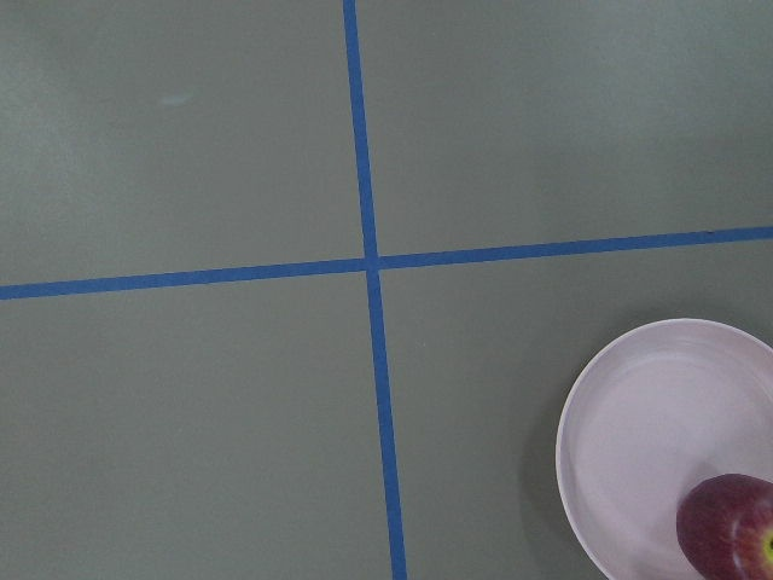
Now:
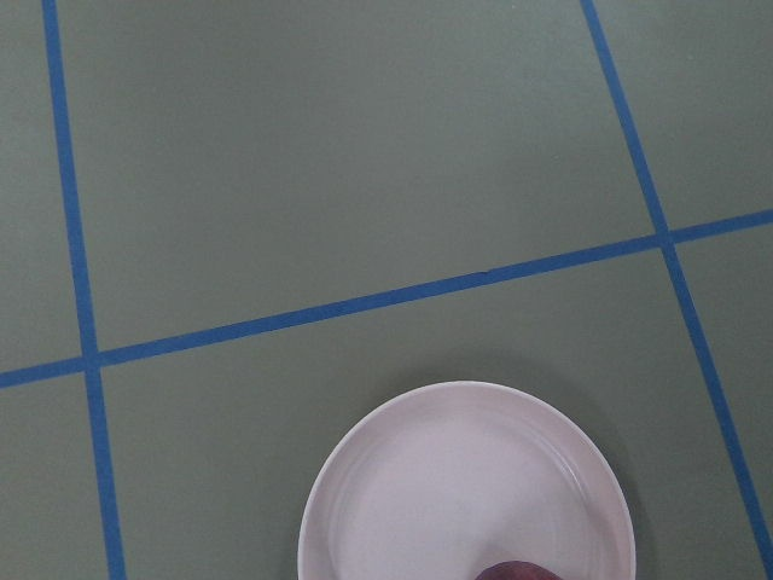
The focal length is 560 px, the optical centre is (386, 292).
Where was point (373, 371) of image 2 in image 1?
[611, 304]
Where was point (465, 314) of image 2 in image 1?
[693, 266]
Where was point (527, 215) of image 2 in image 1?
[751, 187]
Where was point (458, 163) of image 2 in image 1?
[695, 134]
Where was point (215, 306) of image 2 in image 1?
[479, 230]
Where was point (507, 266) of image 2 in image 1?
[732, 229]
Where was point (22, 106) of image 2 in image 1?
[319, 35]
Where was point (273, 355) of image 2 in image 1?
[526, 279]
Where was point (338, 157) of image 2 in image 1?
[591, 115]
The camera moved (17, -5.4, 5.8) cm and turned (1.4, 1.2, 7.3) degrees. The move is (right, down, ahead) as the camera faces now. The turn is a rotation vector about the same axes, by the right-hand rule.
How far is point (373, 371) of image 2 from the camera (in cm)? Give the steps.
Match in image 1: (611, 304)
Lens distortion: small
Corrected for the turn = (611, 304) rotated by (-1.4, -1.2, -7.3) degrees = (598, 290)
Disparity in x = 598 - 373 = 225 px
Pixels from centre = 598 - 386 = 212 px
Depth = (focal length * move right - pixels from centre * move ahead) / disparity = (560 * 17 - 212 * 5.8) / 225 = (9520 - 1229.6) / 225 = 8290.4 / 225 = 36.8 cm
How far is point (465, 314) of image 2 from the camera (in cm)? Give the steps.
Match in image 1: (693, 266)
Lens distortion: small
Corrected for the turn = (693, 266) rotated by (-1.4, -1.2, -7.3) degrees = (673, 242)
Disparity in x = 673 - 465 = 208 px
Pixels from centre = 673 - 386 = 287 px
Depth = (focal length * move right - pixels from centre * move ahead) / disparity = (560 * 17 - 287 * 5.8) / 208 = (9520 - 1664.6) / 208 = 7855.4 / 208 = 37.8 cm
